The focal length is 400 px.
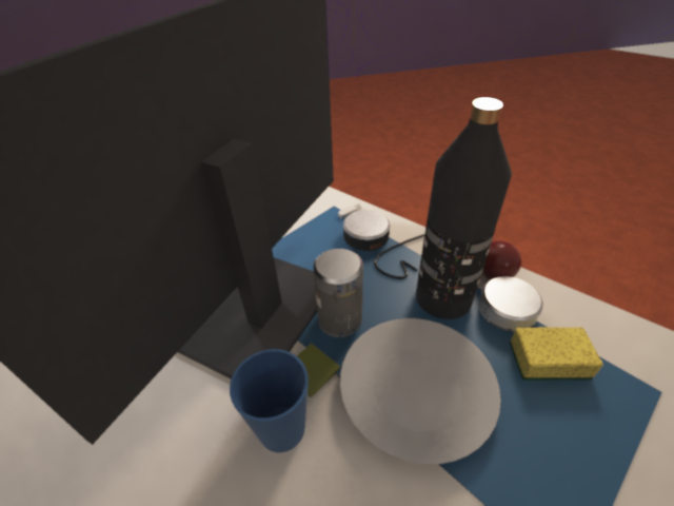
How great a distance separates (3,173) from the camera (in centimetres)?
26.1

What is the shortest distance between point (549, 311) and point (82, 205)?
615 mm

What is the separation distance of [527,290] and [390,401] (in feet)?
0.87

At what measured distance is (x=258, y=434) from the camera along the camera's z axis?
1.421ft

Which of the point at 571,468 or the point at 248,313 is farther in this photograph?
the point at 248,313

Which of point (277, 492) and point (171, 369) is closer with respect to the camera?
point (277, 492)

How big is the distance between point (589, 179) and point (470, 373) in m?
2.19

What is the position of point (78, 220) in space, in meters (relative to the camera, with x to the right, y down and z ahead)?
(-0.204, -0.025, 0.317)

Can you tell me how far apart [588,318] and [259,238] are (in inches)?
19.52

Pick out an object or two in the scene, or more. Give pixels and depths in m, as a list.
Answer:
- plate [420,391]: 0.517 m
- can [365,230]: 0.709 m

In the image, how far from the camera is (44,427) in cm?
50.4

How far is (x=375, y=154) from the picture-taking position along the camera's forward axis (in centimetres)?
252.0

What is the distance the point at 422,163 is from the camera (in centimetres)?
242.0

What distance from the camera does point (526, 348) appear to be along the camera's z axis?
1.710 ft

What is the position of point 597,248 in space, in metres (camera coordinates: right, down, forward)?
(1.190, -0.022, 1.835)

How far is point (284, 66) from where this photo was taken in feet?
1.64

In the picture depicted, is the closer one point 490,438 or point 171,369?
point 490,438

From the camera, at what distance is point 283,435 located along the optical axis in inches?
16.99
